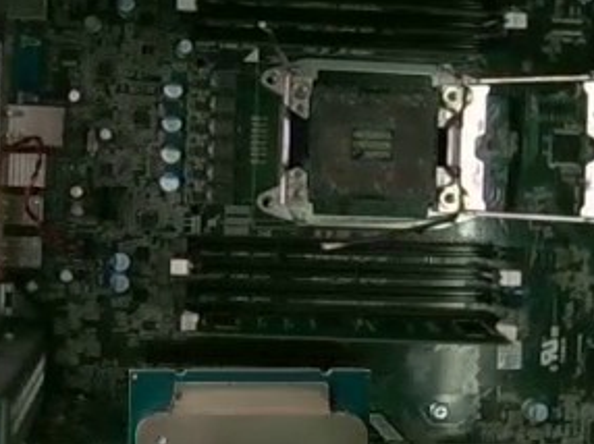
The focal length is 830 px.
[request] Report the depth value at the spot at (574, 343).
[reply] 40.5 centimeters
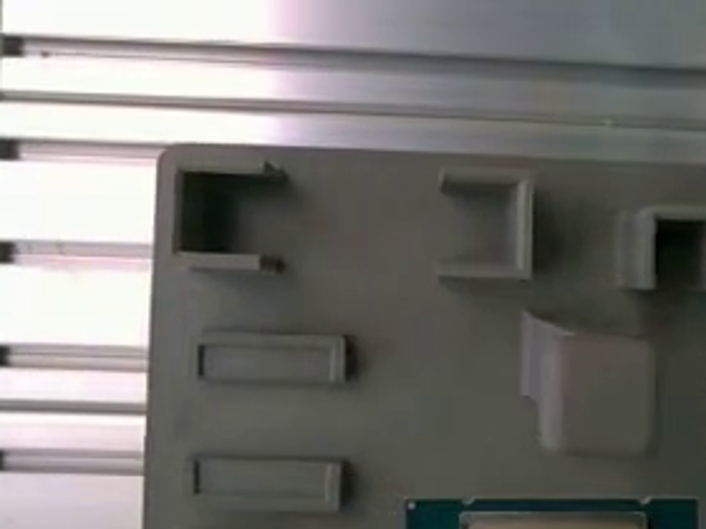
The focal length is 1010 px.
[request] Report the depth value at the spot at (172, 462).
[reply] 39.2 centimeters
